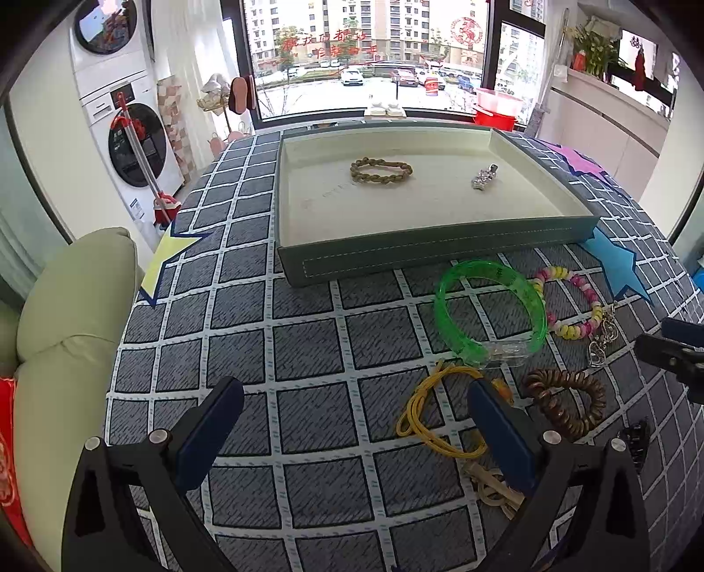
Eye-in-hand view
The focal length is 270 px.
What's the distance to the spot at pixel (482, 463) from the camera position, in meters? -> About 0.104 meters from the camera.
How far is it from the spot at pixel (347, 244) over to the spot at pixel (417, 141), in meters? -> About 0.230 meters.
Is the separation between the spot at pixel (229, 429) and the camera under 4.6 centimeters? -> No
